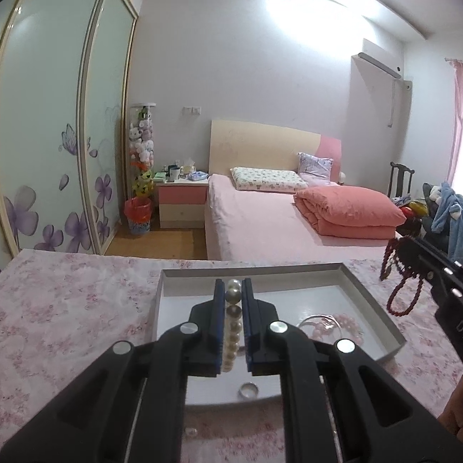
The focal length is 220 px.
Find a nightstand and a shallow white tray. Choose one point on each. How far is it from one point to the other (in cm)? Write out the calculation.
Nightstand: at (181, 198), depth ~ 191.1 cm
Shallow white tray: at (302, 291), depth ~ 35.1 cm
Gap in the image plane ~ 70.9 cm
Depth gap = 191.1 - 35.1 = 156.0 cm
Total distance = sqrt(gap in the image plane**2 + depth gap**2) = sqrt(70.9**2 + 156.0**2) = 171.4 cm
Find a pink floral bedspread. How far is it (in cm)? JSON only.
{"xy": [100, 307], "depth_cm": 27.0}
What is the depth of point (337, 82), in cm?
187.8
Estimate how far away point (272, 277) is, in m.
0.359
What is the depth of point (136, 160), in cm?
184.2
